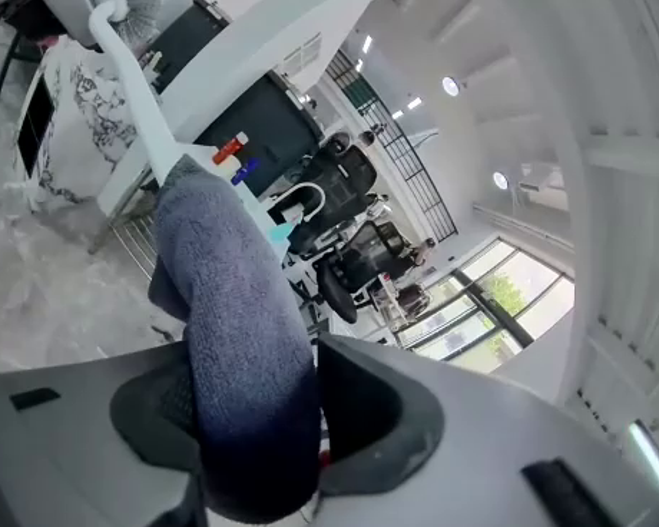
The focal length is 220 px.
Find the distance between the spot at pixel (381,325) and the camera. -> roughly 2.9 m
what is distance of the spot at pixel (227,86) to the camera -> roughly 0.7 m
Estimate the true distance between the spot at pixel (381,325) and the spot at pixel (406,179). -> roughly 4.9 m
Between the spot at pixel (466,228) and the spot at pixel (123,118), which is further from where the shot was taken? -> the spot at pixel (466,228)
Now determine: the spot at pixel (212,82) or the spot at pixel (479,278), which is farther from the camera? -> the spot at pixel (479,278)
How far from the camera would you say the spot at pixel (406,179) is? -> roughly 6.2 m
